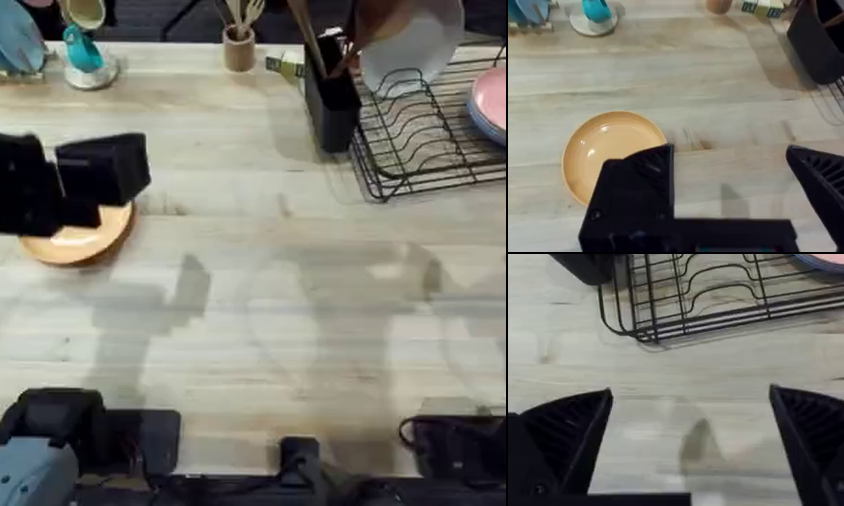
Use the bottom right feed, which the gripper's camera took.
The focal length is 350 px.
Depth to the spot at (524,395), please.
That's 0.487 meters.
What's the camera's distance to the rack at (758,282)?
I'd estimate 0.470 meters.
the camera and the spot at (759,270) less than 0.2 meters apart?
No.
